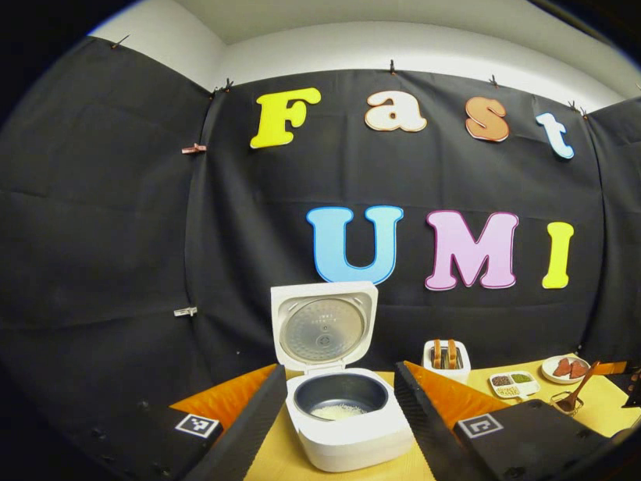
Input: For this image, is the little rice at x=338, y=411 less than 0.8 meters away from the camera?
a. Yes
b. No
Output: a
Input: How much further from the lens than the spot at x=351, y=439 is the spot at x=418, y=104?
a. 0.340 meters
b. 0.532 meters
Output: b
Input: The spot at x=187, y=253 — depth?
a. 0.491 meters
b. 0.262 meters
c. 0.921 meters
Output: c
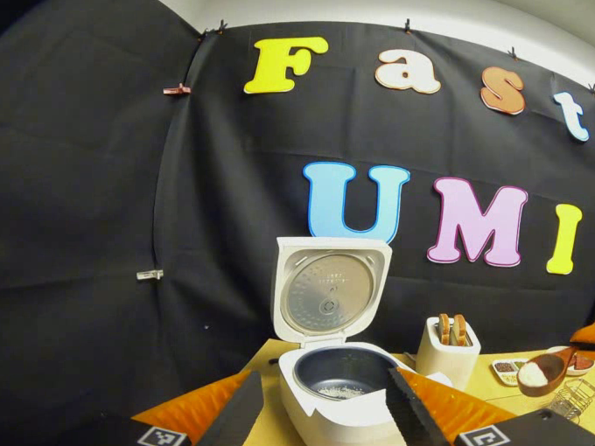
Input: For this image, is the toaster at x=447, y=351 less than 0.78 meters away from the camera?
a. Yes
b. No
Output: a
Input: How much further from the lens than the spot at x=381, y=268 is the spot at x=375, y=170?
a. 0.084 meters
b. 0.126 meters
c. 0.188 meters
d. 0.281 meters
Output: d
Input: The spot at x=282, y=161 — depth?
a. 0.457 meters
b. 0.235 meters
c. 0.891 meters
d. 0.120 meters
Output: c
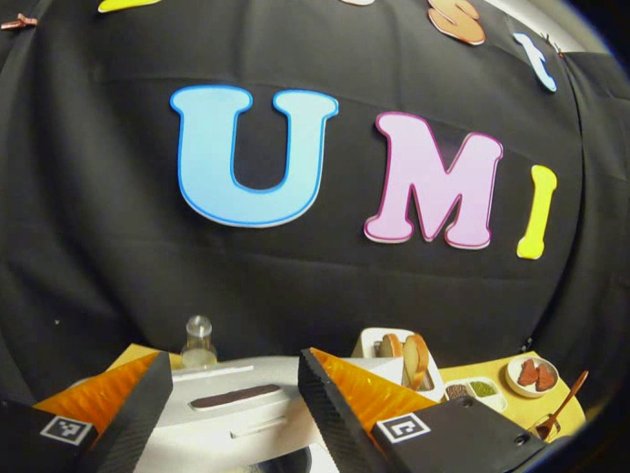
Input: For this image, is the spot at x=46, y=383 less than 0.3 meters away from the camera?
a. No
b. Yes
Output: a
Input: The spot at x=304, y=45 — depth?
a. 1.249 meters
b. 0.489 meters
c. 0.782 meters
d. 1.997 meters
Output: b
